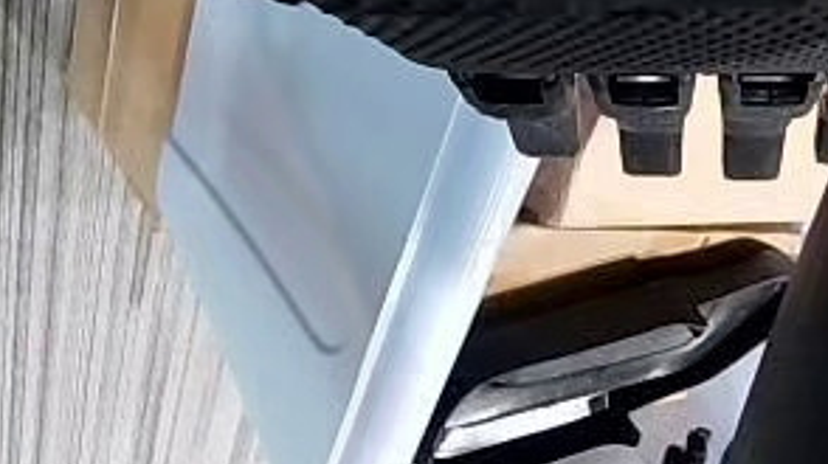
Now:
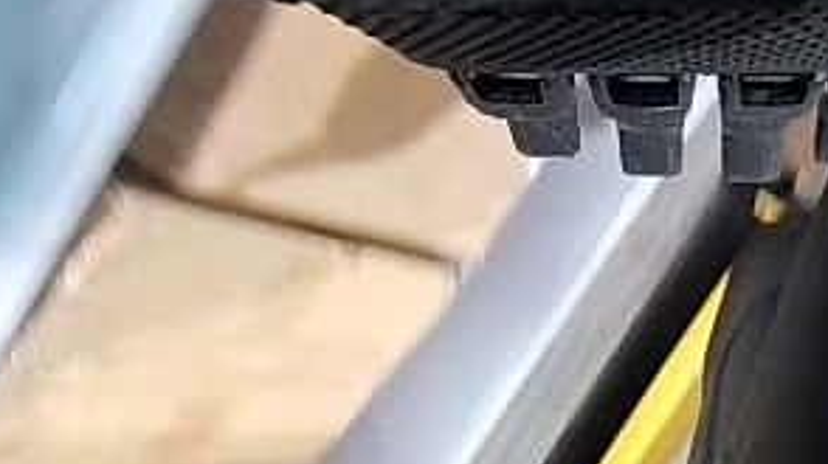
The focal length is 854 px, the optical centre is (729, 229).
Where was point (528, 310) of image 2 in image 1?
out of view
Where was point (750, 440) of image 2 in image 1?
on the gripper
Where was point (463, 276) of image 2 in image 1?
hidden
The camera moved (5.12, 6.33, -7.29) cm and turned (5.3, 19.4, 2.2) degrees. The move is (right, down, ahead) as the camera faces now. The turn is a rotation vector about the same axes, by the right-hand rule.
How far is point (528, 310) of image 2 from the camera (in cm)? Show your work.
Match in image 1: out of view, so can't triangulate
Depth ≈ 68.5 cm
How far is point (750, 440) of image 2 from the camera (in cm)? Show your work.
Match in image 1: it moves with the camera, so can't triangulate
Depth ≈ 7.4 cm
